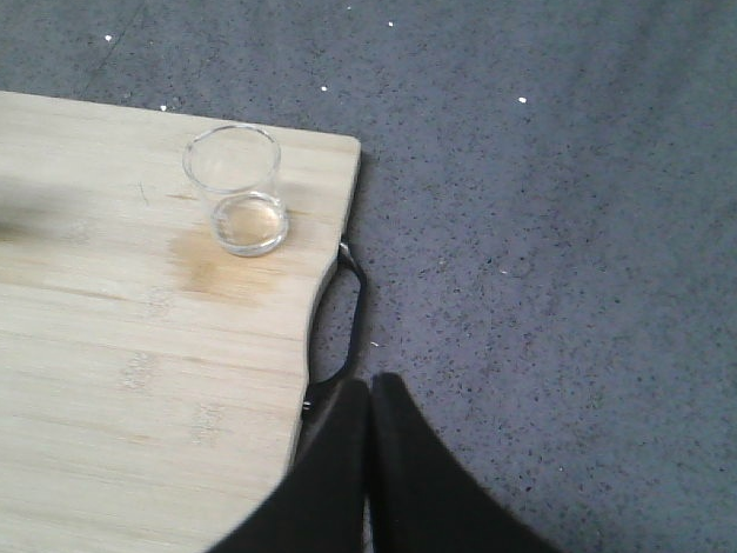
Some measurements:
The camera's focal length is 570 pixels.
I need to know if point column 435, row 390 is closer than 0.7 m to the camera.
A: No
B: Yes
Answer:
B
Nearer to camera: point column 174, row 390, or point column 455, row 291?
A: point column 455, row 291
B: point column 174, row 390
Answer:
B
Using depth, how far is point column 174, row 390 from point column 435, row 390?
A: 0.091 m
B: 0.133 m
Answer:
B
